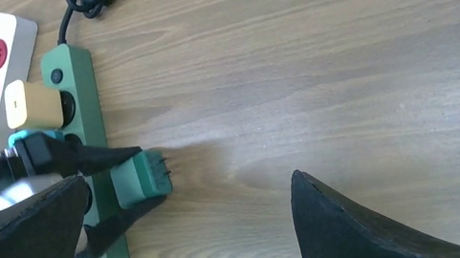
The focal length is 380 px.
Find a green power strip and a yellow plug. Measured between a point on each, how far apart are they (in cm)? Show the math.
Green power strip: pixel (91, 125), depth ≈ 37.2 cm
Yellow plug: pixel (32, 103), depth ≈ 34.1 cm
Gap across the image ≈ 4.9 cm
Depth gap = 37.2 - 34.1 = 3.1 cm
Straight-line distance = √(gap across the image² + depth gap²) = √(4.9² + 3.1²) = 5.8 cm
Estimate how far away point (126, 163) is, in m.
0.332
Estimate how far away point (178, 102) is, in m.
0.342
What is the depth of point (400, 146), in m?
0.250
